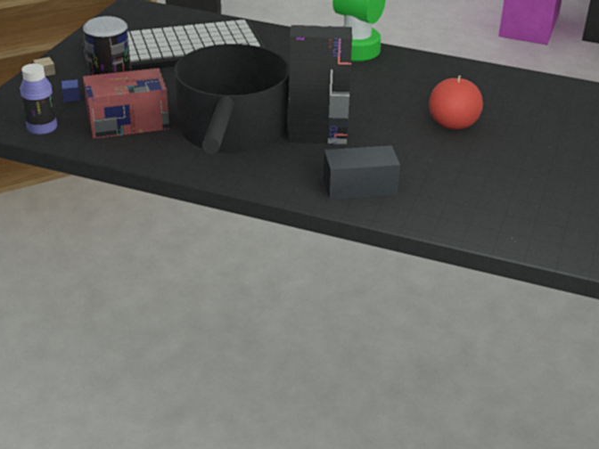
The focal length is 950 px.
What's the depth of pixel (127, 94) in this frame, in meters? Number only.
1.39

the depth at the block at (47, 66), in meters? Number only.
1.57

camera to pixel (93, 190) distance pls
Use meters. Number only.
2.70

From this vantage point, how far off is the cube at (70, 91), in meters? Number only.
1.50

